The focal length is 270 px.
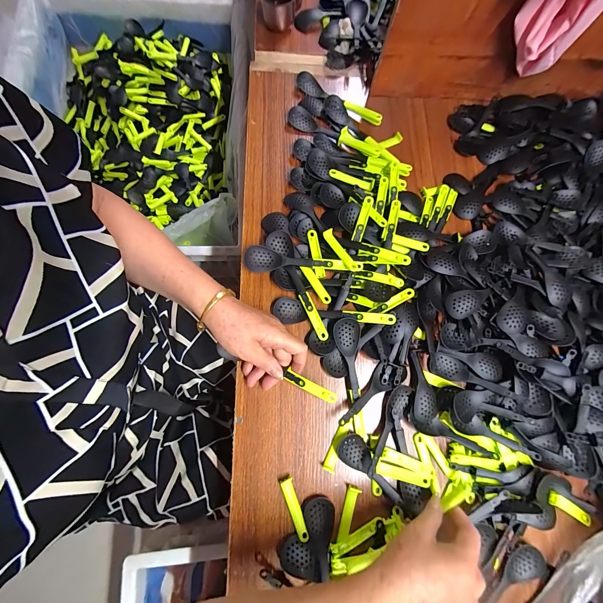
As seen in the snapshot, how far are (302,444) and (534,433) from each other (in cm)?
33.4

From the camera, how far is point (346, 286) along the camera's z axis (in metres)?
0.414

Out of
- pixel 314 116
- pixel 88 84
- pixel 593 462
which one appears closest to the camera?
pixel 593 462

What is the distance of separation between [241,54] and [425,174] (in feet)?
2.108

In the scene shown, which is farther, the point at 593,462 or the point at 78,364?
the point at 593,462

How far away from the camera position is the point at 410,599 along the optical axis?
256mm

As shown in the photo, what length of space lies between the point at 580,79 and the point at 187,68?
96.2 centimetres

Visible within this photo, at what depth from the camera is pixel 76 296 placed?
0.231 metres

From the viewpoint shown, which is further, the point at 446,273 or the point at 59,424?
the point at 446,273

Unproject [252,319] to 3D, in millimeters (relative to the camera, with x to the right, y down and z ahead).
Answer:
(-61, 22, 339)

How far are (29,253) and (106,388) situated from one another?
12.5 centimetres

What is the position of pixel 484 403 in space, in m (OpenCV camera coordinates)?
(0.264, 0.146, 0.396)

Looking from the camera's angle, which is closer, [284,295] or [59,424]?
[59,424]

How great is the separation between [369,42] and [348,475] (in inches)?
29.95

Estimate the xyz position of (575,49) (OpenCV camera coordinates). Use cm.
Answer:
(46.5, -42.9, 46.8)

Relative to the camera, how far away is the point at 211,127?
2.786 feet

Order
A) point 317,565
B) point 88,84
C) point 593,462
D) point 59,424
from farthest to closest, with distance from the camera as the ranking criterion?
point 88,84
point 593,462
point 317,565
point 59,424

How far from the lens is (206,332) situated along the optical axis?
0.459 meters

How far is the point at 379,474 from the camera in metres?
0.374

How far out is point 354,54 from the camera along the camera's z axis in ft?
1.755

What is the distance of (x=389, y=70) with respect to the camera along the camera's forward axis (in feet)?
1.624

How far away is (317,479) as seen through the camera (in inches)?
14.65

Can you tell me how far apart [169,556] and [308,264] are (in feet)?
1.920
